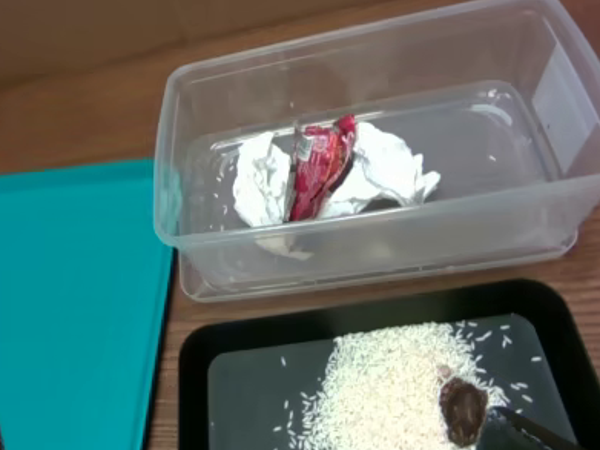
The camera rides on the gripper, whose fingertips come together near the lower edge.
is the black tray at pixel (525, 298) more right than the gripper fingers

Yes.

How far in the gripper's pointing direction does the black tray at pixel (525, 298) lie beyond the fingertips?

Around 235 millimeters.

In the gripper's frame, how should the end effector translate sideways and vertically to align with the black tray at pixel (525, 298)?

Right: 203 millimeters, then down: 106 millimeters.

